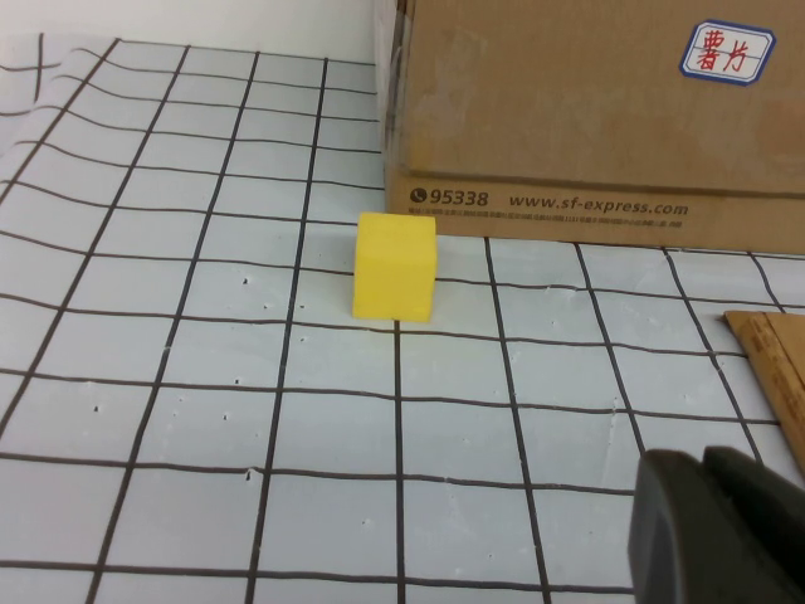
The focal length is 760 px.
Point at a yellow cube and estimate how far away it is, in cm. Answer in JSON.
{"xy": [395, 254], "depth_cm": 33.0}
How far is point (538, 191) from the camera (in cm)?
38.3
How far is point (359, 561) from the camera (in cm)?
25.7
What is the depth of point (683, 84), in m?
0.344
